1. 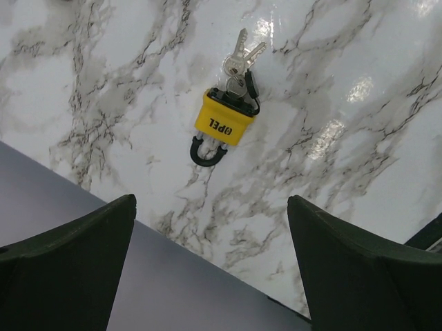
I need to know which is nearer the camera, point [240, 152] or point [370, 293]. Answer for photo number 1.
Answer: point [370, 293]
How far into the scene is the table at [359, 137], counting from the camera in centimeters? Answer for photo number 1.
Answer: 24.8 cm
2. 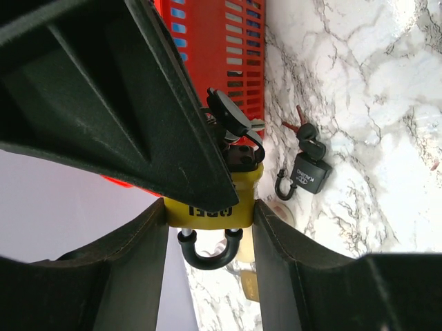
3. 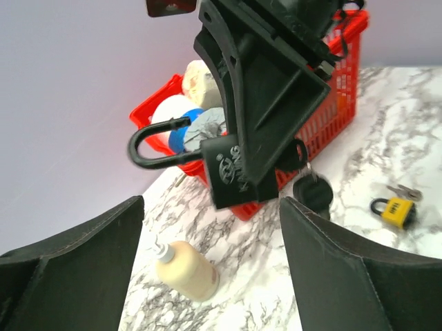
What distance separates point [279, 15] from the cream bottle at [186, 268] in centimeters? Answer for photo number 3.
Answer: 39.5 cm
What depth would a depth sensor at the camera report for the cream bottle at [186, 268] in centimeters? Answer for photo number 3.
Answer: 44.8 cm
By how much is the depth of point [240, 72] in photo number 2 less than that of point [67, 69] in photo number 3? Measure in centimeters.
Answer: 19.7 cm
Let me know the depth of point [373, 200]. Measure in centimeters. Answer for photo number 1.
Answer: 26.9 cm
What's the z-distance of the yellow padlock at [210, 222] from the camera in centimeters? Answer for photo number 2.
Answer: 13.7 cm
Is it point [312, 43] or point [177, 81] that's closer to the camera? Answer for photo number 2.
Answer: point [177, 81]
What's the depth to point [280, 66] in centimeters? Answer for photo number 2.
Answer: 44.9 cm
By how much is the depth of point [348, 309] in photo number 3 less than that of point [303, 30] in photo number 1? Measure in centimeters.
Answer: 15.1 cm
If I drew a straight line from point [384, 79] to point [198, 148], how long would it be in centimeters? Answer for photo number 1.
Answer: 17.6 cm
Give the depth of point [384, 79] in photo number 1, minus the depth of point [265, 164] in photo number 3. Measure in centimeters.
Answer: 3.9 cm
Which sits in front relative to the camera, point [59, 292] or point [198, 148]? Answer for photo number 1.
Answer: point [59, 292]
